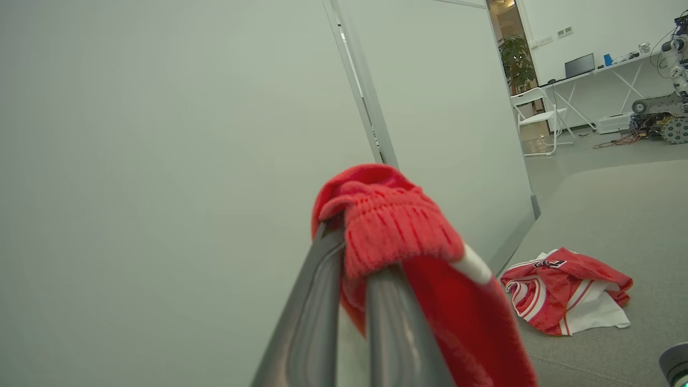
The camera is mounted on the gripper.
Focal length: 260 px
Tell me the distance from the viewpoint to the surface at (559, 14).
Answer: 301 cm
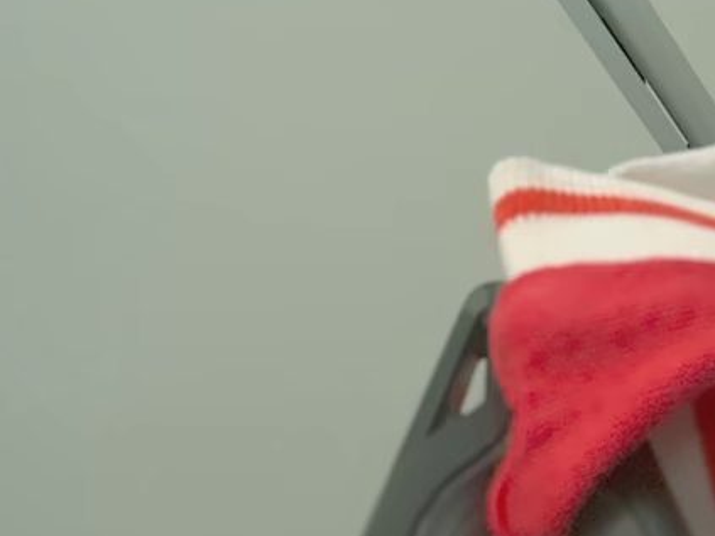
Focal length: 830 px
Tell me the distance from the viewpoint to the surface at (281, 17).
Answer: 56 cm
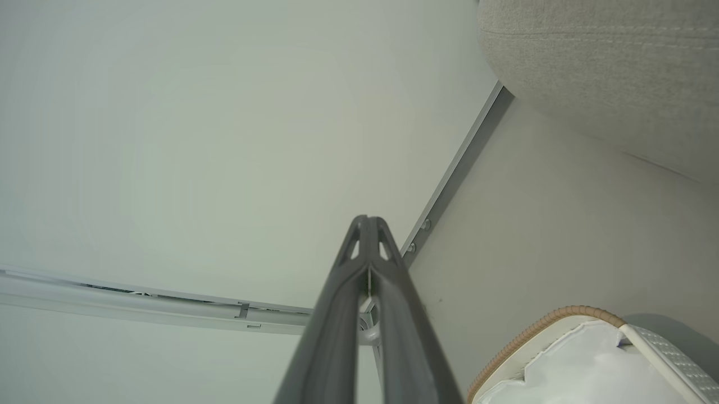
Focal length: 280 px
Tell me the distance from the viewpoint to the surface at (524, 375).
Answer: 38 cm
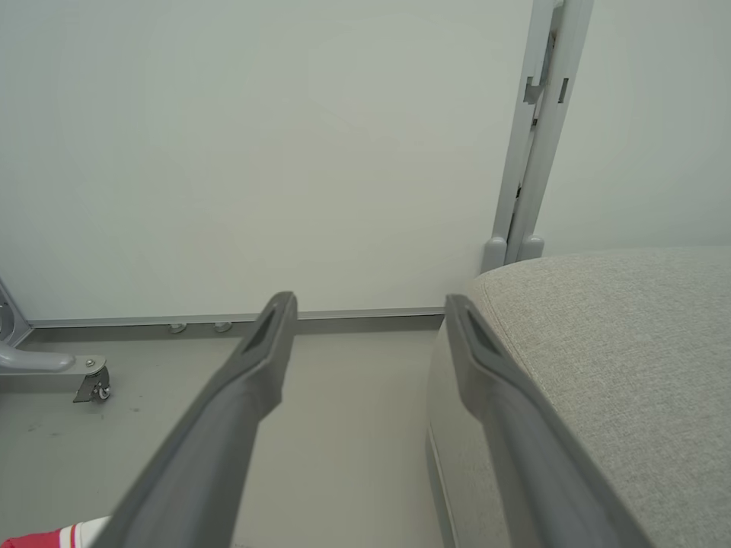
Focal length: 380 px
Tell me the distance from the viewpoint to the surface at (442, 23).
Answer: 51 cm
